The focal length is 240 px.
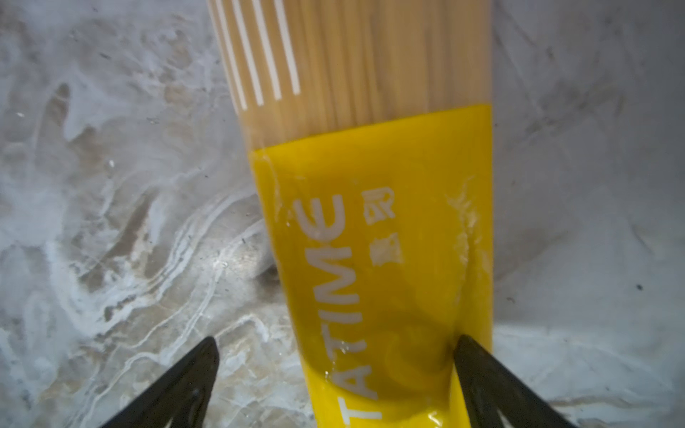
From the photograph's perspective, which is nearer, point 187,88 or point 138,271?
point 187,88

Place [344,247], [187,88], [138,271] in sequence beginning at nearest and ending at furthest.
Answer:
[344,247], [187,88], [138,271]

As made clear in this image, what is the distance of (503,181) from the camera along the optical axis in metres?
0.095

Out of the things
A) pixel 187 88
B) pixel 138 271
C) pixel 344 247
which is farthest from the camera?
pixel 138 271

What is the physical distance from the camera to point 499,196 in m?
0.096

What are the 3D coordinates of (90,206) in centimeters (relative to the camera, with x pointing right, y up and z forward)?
(-11.3, 0.2, 11.0)

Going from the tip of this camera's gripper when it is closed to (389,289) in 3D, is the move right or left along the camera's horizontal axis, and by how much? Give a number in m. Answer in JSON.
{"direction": "right", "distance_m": 0.017}

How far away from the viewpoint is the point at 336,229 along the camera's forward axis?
69 mm

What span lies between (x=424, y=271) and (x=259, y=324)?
0.285ft

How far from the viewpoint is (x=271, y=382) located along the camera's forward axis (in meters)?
0.128

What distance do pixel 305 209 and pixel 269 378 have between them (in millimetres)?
106

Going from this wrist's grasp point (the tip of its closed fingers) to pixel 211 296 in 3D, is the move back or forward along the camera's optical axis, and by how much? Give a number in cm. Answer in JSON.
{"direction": "forward", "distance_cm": 2.3}

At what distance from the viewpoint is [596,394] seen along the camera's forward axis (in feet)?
0.384

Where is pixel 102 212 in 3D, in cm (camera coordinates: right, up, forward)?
(-10.7, 0.0, 11.0)

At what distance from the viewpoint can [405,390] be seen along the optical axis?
8.3 centimetres

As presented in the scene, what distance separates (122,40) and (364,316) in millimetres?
129

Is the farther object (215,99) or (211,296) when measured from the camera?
(211,296)

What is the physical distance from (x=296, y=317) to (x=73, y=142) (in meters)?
0.118

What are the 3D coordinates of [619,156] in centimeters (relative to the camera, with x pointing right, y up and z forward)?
(10.6, 1.9, 9.0)

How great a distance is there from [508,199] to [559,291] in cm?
4.8

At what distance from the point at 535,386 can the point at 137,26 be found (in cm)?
22.7

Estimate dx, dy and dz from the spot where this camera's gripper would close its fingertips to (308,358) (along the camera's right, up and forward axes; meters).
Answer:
(-0.009, 0.001, -0.008)

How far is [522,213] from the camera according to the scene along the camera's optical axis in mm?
97

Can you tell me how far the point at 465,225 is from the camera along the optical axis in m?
0.075

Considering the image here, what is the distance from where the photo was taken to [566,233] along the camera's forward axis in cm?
9.8

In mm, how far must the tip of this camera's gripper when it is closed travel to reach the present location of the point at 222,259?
62
